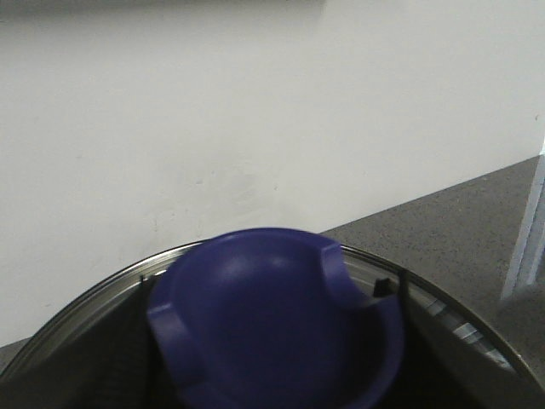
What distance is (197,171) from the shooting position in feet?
1.221

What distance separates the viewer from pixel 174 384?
0.087m

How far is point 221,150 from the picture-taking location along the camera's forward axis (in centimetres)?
37.5

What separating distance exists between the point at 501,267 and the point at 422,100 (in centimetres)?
18.9

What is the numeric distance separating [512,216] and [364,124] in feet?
0.706

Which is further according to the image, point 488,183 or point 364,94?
point 488,183

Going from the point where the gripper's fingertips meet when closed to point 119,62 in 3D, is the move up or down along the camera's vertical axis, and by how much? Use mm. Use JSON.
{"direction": "up", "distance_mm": 125}

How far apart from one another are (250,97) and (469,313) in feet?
0.809

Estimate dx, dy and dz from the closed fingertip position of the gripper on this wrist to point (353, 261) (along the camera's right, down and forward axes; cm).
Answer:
(3.5, -0.2, 6.4)

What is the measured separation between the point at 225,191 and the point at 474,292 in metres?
0.250

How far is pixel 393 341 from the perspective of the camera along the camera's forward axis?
0.091 metres

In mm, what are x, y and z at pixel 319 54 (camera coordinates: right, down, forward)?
(42, -121, 382)

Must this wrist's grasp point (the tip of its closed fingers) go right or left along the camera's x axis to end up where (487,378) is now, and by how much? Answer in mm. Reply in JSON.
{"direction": "right", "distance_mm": 36}

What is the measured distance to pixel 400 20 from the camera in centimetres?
40.6

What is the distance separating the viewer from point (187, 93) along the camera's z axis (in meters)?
0.343

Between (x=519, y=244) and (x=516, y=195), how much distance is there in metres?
0.103

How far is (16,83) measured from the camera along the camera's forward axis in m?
0.286

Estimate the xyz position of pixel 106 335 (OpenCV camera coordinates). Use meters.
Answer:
(-0.034, 0.030, 0.085)

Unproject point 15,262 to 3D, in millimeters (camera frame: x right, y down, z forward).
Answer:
(-200, 59, 330)

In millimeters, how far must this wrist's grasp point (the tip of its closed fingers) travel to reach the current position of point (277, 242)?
18

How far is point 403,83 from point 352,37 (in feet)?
0.281

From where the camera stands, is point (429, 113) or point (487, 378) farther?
point (429, 113)

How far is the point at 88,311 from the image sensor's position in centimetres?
15.3

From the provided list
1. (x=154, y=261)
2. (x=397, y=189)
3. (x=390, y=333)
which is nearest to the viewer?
(x=390, y=333)

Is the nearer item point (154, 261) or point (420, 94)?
point (154, 261)

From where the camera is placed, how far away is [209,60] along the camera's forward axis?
0.342 metres

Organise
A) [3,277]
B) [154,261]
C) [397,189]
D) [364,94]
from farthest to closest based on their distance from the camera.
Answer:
[397,189] > [364,94] > [3,277] > [154,261]
